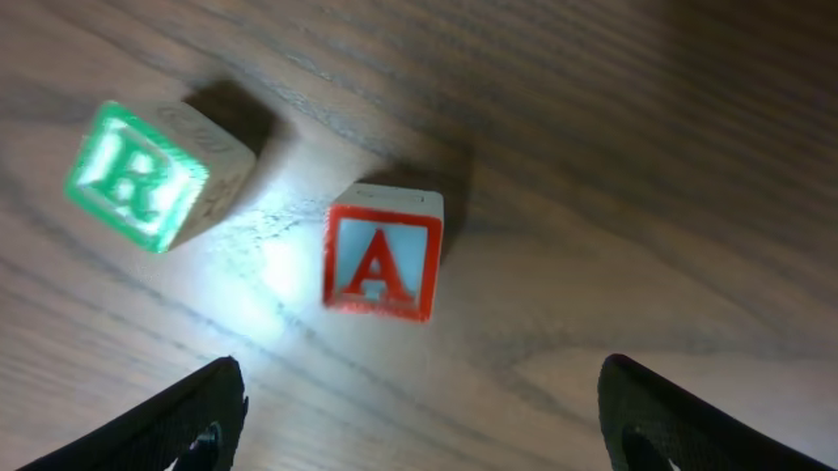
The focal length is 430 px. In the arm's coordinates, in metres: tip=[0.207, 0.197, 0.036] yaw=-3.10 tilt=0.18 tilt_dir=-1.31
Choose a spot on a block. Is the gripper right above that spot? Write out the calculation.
Block: at (380, 263)
Spot straight below the gripper: (421, 299)
Error right in the picture: about -0.009 m
Error up in the picture: about 0.024 m
Picture right, in the arm's axes = (cos(yaw), sin(yaw)) = (cos(-3.10), sin(-3.10)) = (-0.999, -0.042)
Picture up, in the arm's axes = (-sin(yaw), cos(yaw)) = (0.042, -0.999)
Move = error right * picture right + error up * picture up = -0.009 * (-0.999, -0.042) + 0.024 * (0.042, -0.999) = (0.010, -0.024) m
Goal = tip + move = (0.207, 0.197) + (0.010, -0.024) = (0.217, 0.173) m
Length of the move = sqrt(0.010^2 + (-0.024)^2) = 0.026 m
Lined up (within 0.02 m)? 0.026 >= 0.02, so no
